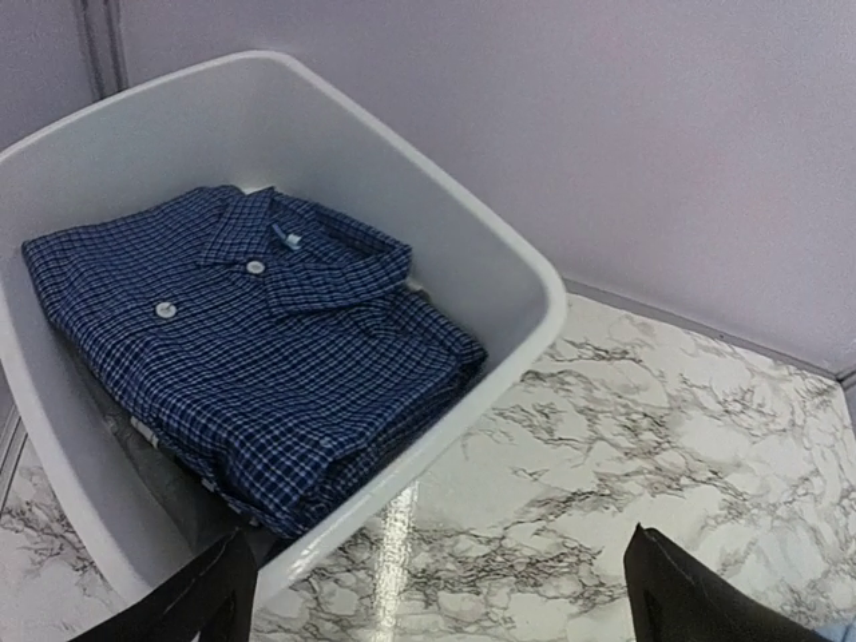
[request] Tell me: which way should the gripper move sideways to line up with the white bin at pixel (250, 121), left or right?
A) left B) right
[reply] A)
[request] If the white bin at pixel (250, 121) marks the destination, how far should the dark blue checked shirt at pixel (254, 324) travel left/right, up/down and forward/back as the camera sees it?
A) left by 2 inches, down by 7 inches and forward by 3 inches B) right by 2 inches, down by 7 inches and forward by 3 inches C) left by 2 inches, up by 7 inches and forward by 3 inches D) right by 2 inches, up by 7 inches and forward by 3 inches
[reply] C)
